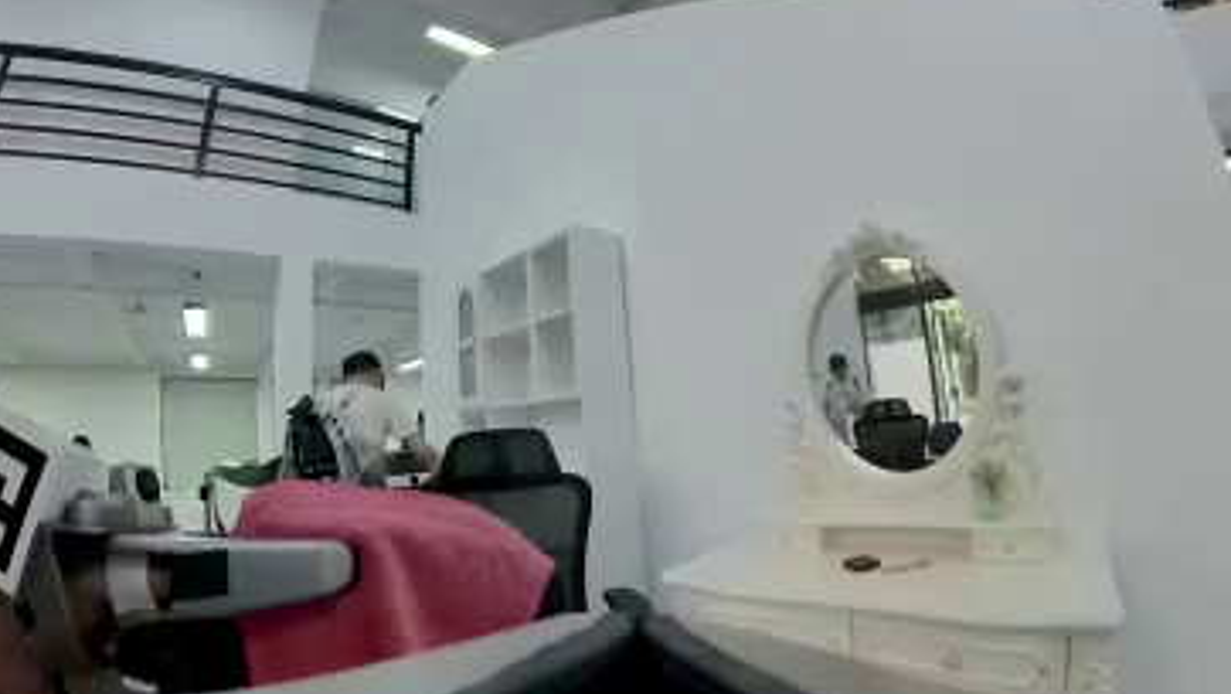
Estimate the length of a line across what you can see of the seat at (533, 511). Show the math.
Real size ≈ 55.2 cm
Edges: (466, 434), (584, 570)
Size in the image = √((584 − 466)² + (570 − 434)²) = 180 px
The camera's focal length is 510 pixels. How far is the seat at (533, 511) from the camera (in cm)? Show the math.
Depth = focal length × real size ÷ size in the image = 510 × 55.2 ÷ 180 = 156.4 cm
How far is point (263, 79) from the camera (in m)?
3.055
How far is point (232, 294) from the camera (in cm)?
354.5
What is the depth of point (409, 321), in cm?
475.5
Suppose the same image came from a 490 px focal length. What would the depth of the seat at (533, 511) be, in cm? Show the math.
Depth = focal length × real size ÷ size in the image = 490 × 55.2 ÷ 180 = 150.3 cm
